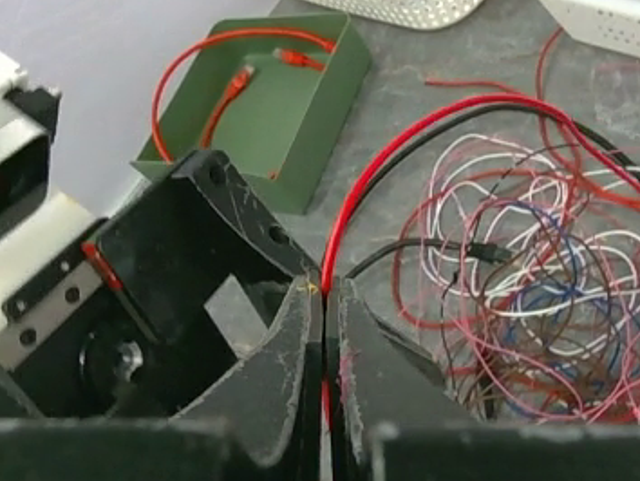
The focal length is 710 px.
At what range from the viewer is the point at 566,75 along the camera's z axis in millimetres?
590

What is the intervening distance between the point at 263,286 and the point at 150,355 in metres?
0.049

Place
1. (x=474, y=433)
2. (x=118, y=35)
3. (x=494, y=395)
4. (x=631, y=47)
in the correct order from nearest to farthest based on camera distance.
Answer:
(x=474, y=433) → (x=494, y=395) → (x=631, y=47) → (x=118, y=35)

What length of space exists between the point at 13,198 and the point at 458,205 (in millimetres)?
416

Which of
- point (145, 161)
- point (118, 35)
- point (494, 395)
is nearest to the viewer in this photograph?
point (494, 395)

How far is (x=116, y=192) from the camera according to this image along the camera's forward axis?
83.0cm

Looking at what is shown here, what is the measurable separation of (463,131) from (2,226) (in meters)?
0.457

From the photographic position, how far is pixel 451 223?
57.3 cm

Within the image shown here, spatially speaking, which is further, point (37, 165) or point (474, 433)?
point (37, 165)

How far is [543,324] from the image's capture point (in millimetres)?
493

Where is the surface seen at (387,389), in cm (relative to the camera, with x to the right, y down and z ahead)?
(0.8, 1.8, 8.8)

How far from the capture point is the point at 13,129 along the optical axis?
8.12 inches

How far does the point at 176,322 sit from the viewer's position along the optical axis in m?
0.266

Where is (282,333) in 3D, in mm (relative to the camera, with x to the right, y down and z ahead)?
(-6, 14, 110)

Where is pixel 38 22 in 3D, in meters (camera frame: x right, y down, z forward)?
(-0.293, -0.227, 0.726)

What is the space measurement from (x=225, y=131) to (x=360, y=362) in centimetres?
68.6

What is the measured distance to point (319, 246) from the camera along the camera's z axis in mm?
625

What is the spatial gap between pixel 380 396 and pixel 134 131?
0.813 meters

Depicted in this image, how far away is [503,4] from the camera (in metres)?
0.664

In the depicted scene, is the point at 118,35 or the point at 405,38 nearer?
the point at 405,38

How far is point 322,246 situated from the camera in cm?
62.3

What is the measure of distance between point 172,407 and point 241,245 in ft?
0.217

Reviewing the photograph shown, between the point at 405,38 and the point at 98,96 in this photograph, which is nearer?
the point at 405,38
